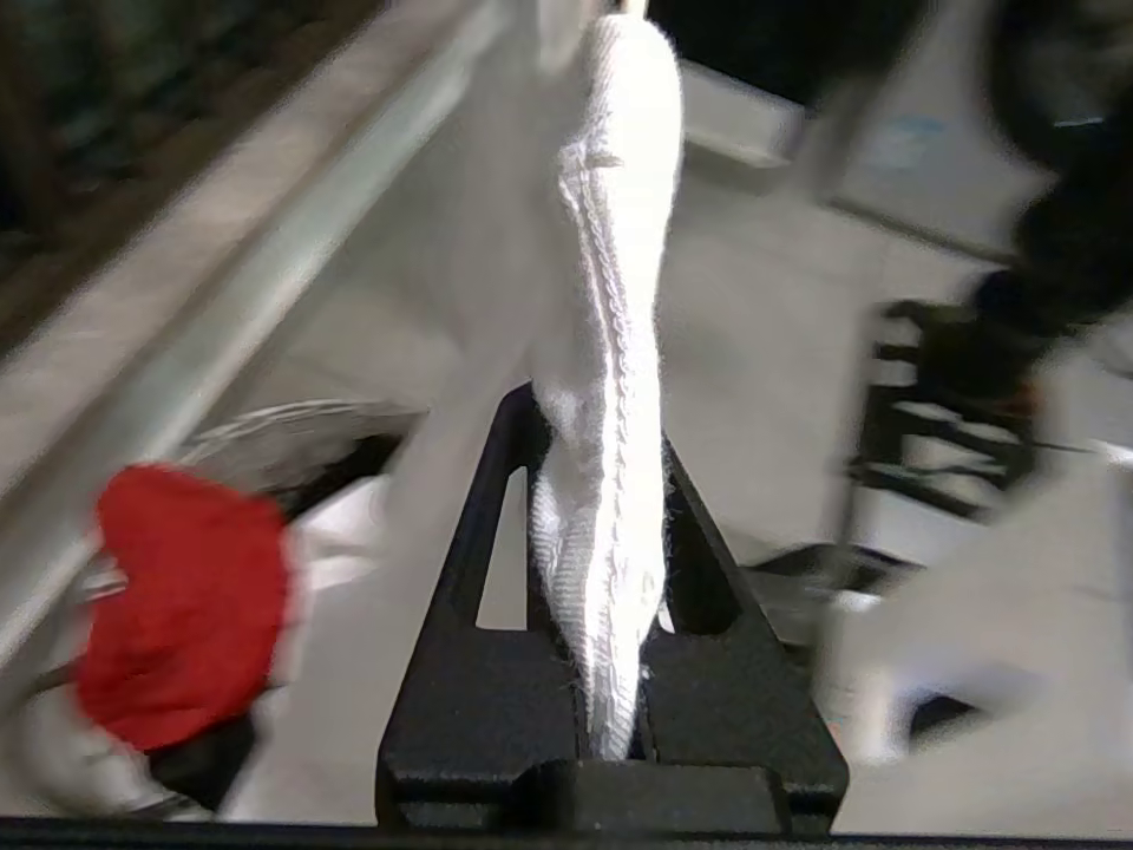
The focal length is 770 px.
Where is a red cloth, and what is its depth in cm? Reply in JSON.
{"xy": [175, 665], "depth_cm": 55.1}
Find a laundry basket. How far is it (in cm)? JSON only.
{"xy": [290, 452], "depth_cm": 69.2}
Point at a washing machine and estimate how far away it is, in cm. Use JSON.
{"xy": [1014, 72], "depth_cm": 113.5}
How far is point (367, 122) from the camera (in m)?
1.030
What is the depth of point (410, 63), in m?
1.092
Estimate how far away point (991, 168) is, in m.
1.252
